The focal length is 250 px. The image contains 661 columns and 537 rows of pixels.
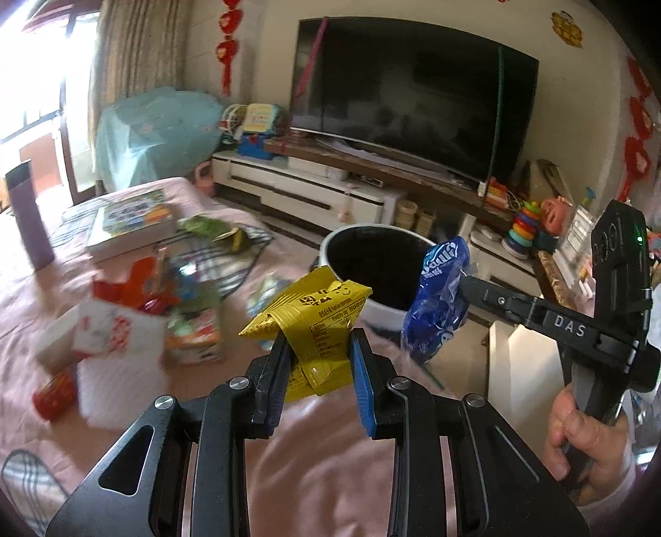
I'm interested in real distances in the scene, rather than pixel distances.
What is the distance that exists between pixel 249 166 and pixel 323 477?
4.803 feet

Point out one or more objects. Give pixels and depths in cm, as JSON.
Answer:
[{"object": "yellow snack packet", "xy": [313, 326], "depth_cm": 10.8}, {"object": "bin", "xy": [330, 247], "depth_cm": 34.6}, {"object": "dark television", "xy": [413, 95], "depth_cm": 90.6}, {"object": "blue wrapper", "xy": [440, 301], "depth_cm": 18.1}, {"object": "green wrapper", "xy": [206, 227], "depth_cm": 34.2}, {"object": "pink cloth", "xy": [310, 462], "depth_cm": 15.0}]

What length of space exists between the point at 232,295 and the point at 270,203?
1185mm

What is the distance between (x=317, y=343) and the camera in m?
0.109

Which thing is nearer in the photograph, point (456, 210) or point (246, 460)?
point (246, 460)

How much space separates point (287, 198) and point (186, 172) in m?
0.737

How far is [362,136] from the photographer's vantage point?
1143 mm

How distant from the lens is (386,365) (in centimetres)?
8.9

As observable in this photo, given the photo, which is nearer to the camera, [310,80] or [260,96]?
[310,80]

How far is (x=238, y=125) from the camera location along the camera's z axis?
4.589 ft

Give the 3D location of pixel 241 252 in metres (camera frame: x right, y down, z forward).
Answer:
(-0.105, -0.026, 0.338)

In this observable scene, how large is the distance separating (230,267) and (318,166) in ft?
3.297

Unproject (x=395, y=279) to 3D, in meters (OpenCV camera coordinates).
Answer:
(0.131, 0.013, 0.417)

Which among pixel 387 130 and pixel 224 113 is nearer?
pixel 387 130

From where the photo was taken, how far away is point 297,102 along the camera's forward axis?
1190 mm

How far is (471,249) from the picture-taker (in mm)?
910

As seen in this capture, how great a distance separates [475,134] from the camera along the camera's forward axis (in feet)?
2.770

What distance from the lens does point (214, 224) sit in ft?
1.128
